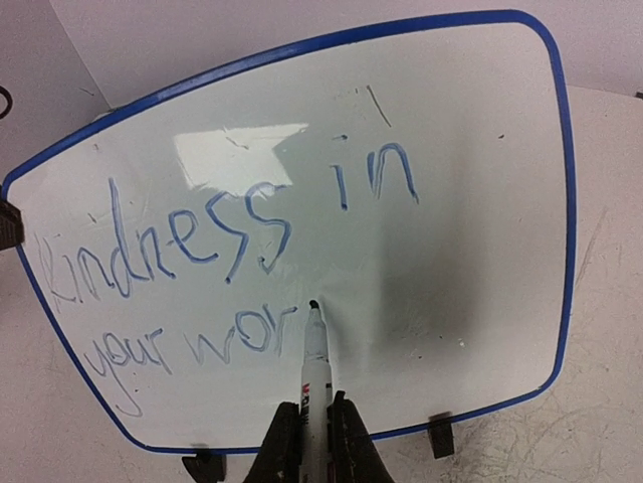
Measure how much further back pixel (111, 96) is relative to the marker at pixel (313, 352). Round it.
59 cm.

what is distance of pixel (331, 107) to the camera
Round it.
13 cm.

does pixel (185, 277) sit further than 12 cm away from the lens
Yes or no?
Yes.

